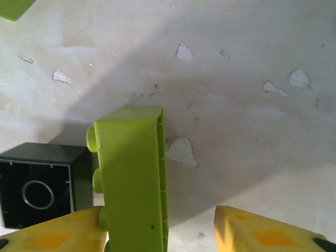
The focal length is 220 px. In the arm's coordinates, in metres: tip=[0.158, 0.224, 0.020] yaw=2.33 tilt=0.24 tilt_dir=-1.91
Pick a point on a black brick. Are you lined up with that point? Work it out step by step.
Black brick: pixel (36, 193)
Going straight down, the gripper lands at: (161, 216)
Offset right in the image ≈ -0.049 m
Offset up in the image ≈ 0.014 m
Image right, in the arm's axes = (cos(yaw), sin(yaw)) = (cos(2.33), sin(2.33)) = (-0.688, 0.725)
Image up, in the arm's axes = (-sin(yaw), cos(yaw)) = (-0.725, -0.688)
Move = offset right * image right + offset up * image up = -0.049 * (-0.688, 0.725) + 0.014 * (-0.725, -0.688) = (0.024, -0.045) m
Goal = tip + move = (0.158, 0.224) + (0.024, -0.045) = (0.182, 0.179) m
Length of the move = sqrt(0.024^2 + (-0.045)^2) = 0.051 m
Lined up (within 0.02 m)? 0.051 >= 0.02, so no
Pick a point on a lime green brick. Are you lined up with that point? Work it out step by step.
Lime green brick: pixel (132, 182)
Going straight down, the gripper lands at: (161, 216)
Offset right in the image ≈ -0.007 m
Offset up in the image ≈ 0.025 m
Image right, in the arm's axes = (cos(yaw), sin(yaw)) = (cos(2.33), sin(2.33)) = (-0.688, 0.725)
Image up, in the arm's axes = (-sin(yaw), cos(yaw)) = (-0.725, -0.688)
Move = offset right * image right + offset up * image up = -0.007 * (-0.688, 0.725) + 0.025 * (-0.725, -0.688) = (-0.013, -0.022) m
Goal = tip + move = (0.158, 0.224) + (-0.013, -0.022) = (0.145, 0.202) m
Length of the move = sqrt((-0.013)^2 + (-0.022)^2) = 0.026 m
Lined up (within 0.02 m)? 0.026 >= 0.02, so no
